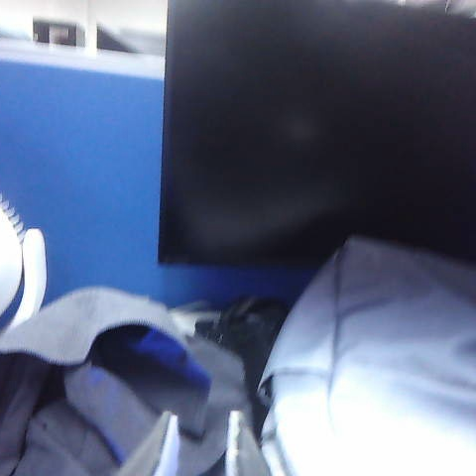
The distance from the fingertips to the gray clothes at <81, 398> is 29.4 centimeters.
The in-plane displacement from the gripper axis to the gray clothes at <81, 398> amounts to 12.1 centimeters to the left and 19.8 centimeters down.
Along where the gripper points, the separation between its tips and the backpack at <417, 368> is 21.4 centimeters.
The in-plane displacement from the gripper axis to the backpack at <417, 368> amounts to 14.9 centimeters to the right and 19.7 centimeters down.
